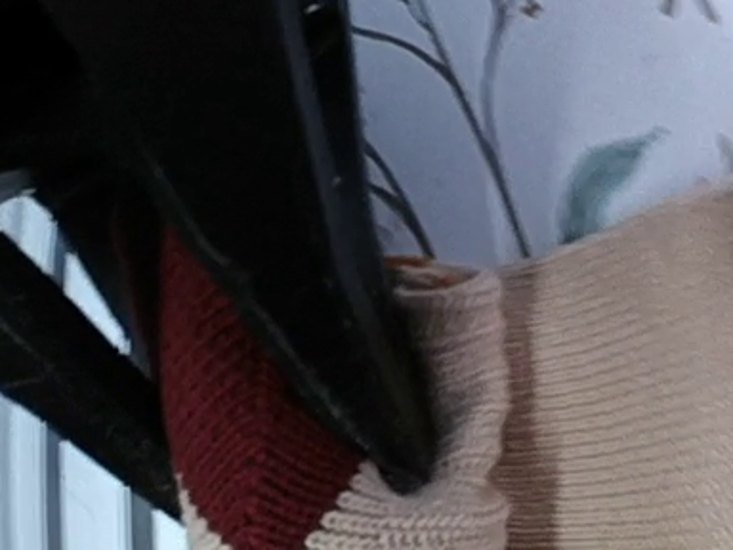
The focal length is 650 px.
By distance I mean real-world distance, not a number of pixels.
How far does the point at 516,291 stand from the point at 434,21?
6.2cm

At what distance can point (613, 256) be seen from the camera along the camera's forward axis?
0.311 ft

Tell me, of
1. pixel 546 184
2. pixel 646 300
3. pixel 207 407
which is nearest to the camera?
pixel 207 407

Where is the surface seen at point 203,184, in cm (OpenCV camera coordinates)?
(-1.4, -0.8, 5.4)

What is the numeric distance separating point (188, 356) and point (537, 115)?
7.8 cm

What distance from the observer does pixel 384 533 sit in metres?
0.068

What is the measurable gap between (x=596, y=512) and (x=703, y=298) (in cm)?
3.4

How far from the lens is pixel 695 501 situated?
0.077 meters

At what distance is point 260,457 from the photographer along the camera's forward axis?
6.6 centimetres

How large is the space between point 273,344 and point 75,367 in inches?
0.88

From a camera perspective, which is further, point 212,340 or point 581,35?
point 581,35

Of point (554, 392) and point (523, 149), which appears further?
point (523, 149)

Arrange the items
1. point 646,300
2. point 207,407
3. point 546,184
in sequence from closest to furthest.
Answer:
point 207,407, point 646,300, point 546,184

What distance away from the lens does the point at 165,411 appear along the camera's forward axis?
2.82 inches

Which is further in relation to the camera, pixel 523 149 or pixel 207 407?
pixel 523 149

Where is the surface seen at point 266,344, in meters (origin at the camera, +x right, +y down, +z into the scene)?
(-0.010, 0.007, 0.064)

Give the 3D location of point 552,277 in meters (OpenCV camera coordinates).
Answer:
(0.029, 0.000, 0.099)

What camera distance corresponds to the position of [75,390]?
0.214ft

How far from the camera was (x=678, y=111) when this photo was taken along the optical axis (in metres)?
0.105

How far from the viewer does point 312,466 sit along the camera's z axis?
0.068 m

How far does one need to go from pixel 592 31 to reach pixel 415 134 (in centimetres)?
4.1

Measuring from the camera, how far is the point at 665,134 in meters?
0.105
